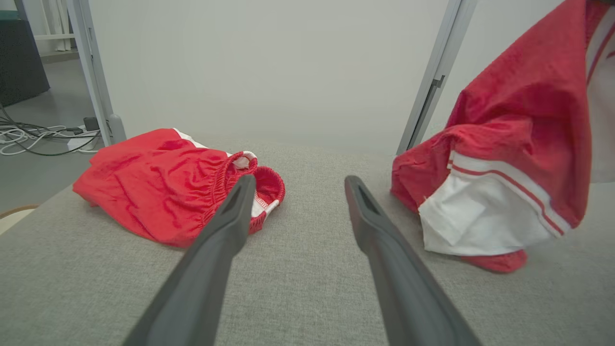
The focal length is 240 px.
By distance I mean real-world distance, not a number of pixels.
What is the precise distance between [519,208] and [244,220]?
0.804 ft

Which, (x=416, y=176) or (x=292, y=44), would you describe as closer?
(x=416, y=176)

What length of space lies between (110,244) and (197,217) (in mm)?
83

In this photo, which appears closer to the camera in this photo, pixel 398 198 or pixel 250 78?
pixel 398 198

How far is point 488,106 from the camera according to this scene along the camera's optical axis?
0.212m

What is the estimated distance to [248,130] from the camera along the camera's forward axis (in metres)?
0.780

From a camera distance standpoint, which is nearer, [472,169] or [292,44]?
[472,169]

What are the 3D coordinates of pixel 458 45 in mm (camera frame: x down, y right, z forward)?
(-325, 405, 602)

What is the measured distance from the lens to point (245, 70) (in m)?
0.683

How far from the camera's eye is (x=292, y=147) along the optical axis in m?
0.455

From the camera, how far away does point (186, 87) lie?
0.725 metres

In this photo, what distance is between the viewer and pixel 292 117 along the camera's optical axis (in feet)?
2.428

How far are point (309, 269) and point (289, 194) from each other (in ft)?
0.364

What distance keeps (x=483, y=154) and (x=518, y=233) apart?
0.091 metres

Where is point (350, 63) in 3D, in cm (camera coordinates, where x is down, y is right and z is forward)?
(-29.2, 12.7, 64.8)

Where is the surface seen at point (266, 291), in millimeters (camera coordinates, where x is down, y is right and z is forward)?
(106, -33, 200)

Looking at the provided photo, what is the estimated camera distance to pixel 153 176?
271 mm

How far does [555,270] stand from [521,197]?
14.1 cm

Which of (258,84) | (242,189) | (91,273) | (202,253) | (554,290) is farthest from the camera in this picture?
(258,84)

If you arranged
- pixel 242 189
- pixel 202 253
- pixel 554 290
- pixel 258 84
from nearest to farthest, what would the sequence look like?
pixel 202 253 < pixel 242 189 < pixel 554 290 < pixel 258 84

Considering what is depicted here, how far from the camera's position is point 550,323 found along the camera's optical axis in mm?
197

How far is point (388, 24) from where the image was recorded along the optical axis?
0.595 m

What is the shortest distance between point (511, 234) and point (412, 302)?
23.9 centimetres
